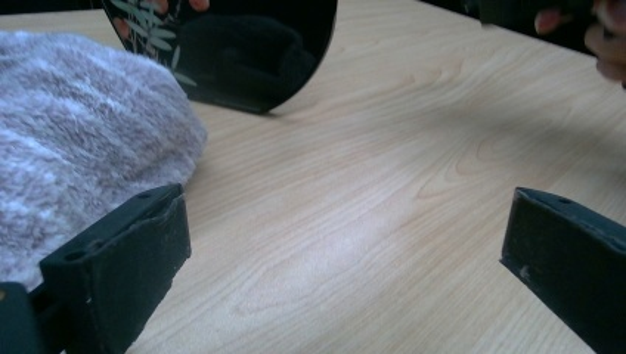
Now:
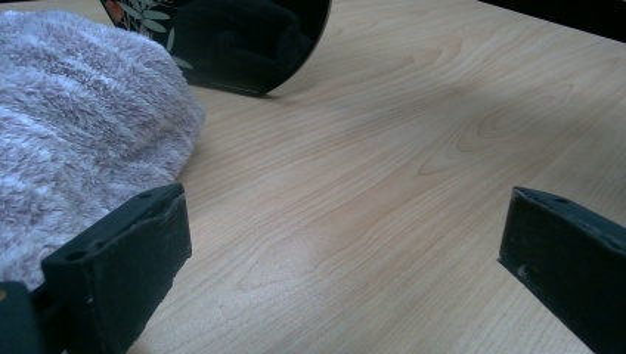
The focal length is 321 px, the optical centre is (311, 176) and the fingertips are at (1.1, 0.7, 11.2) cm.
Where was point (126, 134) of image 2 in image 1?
[129, 156]
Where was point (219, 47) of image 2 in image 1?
[223, 64]
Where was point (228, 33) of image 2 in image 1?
[232, 49]
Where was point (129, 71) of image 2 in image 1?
[135, 95]
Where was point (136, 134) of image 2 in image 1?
[139, 156]
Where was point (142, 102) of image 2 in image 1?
[146, 125]
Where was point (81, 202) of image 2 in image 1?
[82, 223]
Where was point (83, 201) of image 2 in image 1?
[84, 222]
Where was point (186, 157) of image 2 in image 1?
[188, 176]
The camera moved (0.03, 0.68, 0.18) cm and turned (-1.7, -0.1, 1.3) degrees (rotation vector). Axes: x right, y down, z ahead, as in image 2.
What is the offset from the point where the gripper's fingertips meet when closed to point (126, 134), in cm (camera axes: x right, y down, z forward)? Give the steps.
Match in image 1: (129, 156)
Lens distortion: small
Without the rotation = (129, 156) rotated by (1.7, 0.1, -1.3) degrees = (129, 151)
Shift in y = 151 - 134 = 17 px
Pixels from centre = 151 - 176 = -25 px
Depth = (focal length · move down - pixels from centre · move ahead) / shift = (321 · 0.68 - (-25) · 0.18) / 17 = (218.28 - (-4.5)) / 17 = 222.78 / 17 = 13.1 cm
Right of the camera = (x - centre x) · depth / focal length = (126 - 311) · 13.1 / 321 = -7.5 cm
Down from the camera = (y - centre y) · depth / focal length = (134 - 176) · 13.1 / 321 = -1.7 cm
Offset = (right, down, depth) - fingertips = (-7.5, -1.7, 13.1) - (1.1, 0.7, 11.2) = (-8.6, -2.4, 1.9) cm
Is that point where the fingertips would close? no
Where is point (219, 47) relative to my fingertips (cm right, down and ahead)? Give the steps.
Match in image 1: (223, 64)
Lens distortion: small
Without the rotation = (223, 64) rotated by (1.7, 0.1, -1.3) degrees = (220, 55)
Shift in y = 55 - 47 = 8 px, too small to triangulate
Depth ≈ 23.7 cm
Right of the camera = (x - centre x) · depth / focal length = (219 - 311) · 23.7 / 321 = -6.8 cm
Down from the camera = (y - centre y) · depth / focal length = (47 - 176) · 23.7 / 321 = -9.5 cm
Offset = (right, down, depth) - fingertips = (-6.8, -9.5, 23.7) - (1.1, 0.7, 11.2) = (-7.9, -10.2, 12.5) cm
Is that point where the fingertips would close? no
